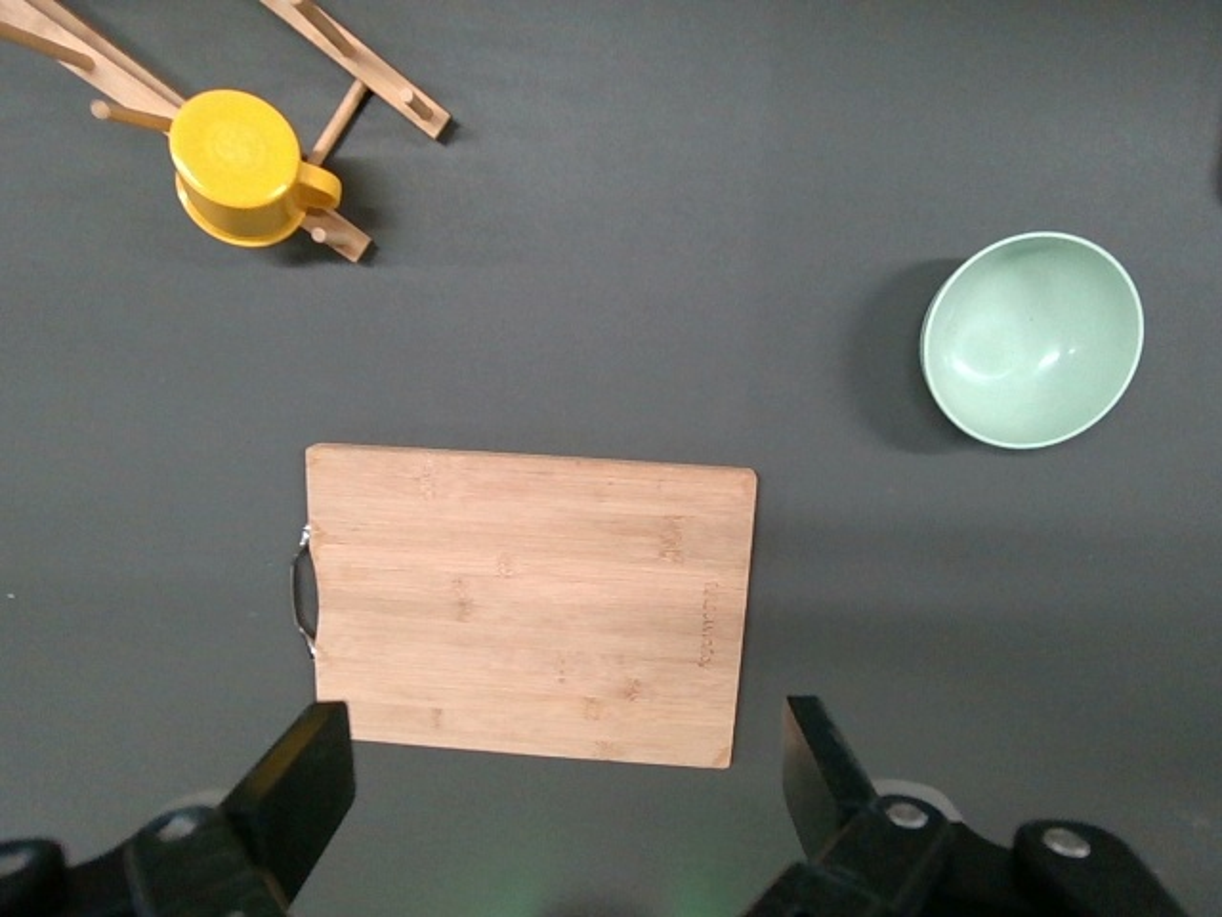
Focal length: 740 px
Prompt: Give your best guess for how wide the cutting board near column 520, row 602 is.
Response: 323 mm, roughly.

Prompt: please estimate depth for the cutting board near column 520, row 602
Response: About 559 mm from the camera.

